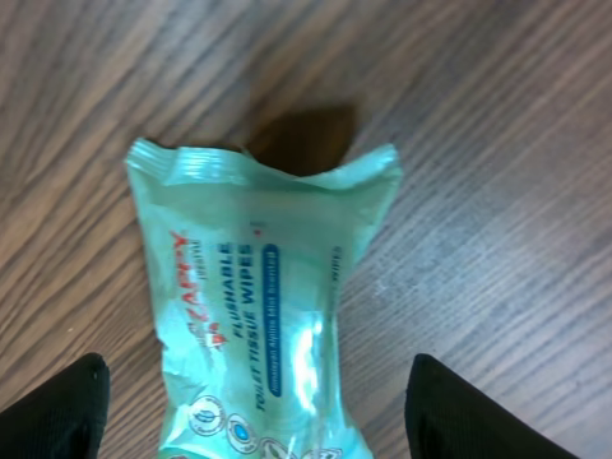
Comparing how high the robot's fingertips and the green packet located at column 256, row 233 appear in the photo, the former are lower.
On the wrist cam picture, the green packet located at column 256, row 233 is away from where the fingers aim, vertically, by 2.1 cm up.
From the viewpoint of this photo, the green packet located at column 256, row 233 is 11.4 cm away.
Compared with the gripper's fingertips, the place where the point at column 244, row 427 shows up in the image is lower.
